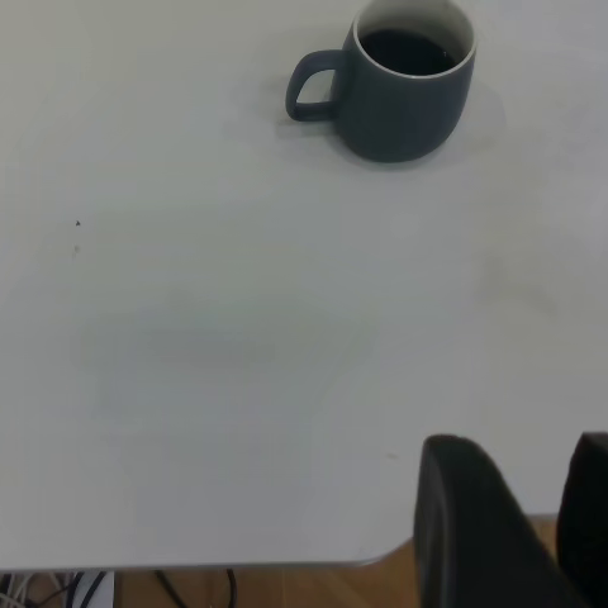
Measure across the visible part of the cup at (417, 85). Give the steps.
True size ≈ 9.6 cm
Edge pixels: (344, 45), (461, 110)
Apparent size = sqrt((461 - 344)^2 + (110 - 45)^2) = 134 px
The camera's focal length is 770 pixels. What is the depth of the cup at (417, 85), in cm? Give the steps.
Distance = focal length * true size / apparent size = 770 * 9.6 / 134 = 55.2 cm
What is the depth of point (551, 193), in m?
0.560
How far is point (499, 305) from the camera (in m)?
0.521
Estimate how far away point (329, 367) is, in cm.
50.2
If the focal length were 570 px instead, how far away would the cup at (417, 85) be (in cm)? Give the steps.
Distance = focal length * true size / apparent size = 570 * 9.6 / 134 = 40.8 cm
